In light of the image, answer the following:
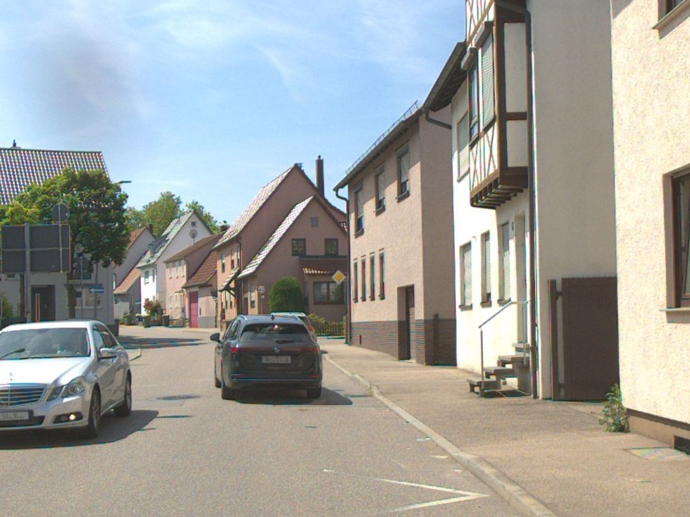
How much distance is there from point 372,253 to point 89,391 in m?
24.3

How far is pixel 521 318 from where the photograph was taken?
18731 millimetres

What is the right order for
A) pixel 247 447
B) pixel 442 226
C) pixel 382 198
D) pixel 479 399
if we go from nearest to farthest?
1. pixel 247 447
2. pixel 479 399
3. pixel 442 226
4. pixel 382 198

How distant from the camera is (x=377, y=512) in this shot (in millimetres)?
8022

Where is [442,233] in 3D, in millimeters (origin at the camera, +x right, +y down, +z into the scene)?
(2683, -641, 29449)

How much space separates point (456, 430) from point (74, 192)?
132 ft

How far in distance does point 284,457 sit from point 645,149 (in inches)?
198

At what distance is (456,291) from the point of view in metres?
29.4

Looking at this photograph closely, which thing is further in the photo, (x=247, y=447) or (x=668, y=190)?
(x=247, y=447)

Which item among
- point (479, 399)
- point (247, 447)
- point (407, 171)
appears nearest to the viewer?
point (247, 447)

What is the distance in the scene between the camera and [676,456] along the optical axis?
1013 cm

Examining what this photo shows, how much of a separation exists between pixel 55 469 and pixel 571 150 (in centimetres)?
1002

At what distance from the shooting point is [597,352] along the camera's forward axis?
1683cm

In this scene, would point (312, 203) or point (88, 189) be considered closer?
point (88, 189)

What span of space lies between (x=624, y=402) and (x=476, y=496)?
4.23 metres

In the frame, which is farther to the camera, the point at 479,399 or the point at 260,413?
the point at 479,399

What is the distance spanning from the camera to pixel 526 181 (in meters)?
17.5

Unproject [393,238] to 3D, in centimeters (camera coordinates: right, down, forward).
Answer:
(152, -59, 3360)

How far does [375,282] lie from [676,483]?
28827mm

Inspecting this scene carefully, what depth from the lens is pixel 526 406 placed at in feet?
51.6

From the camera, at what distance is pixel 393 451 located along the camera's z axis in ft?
38.4

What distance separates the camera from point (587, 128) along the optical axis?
17145mm

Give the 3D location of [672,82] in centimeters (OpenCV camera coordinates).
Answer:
(324, -165, 1074)
